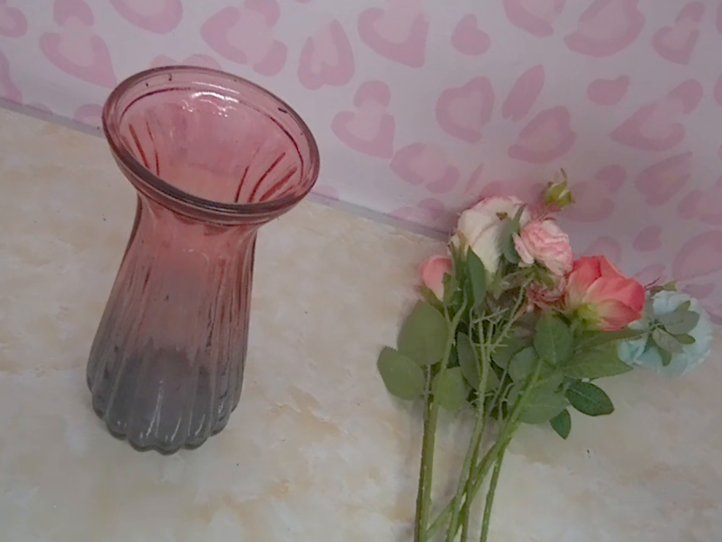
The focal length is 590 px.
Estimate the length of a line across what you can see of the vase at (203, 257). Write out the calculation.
Physical span: about 21.8 cm
Edge pixels: (191, 447), (215, 70)
Apparent span = sqrt((215 - 191)^2 + (447 - 70)^2) = 378 px
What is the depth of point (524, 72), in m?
0.544
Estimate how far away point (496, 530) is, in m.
0.442
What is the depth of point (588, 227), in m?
0.666
